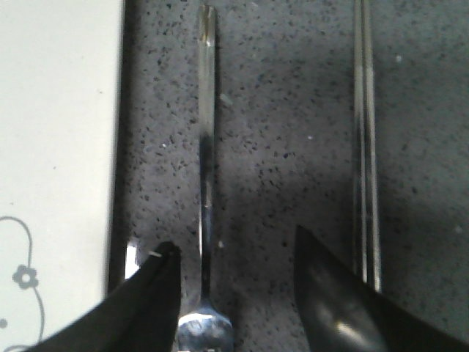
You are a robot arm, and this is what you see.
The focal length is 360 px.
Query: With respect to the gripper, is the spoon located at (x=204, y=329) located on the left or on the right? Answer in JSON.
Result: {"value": "left"}
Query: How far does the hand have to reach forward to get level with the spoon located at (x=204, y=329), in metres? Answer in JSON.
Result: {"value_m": 0.031}
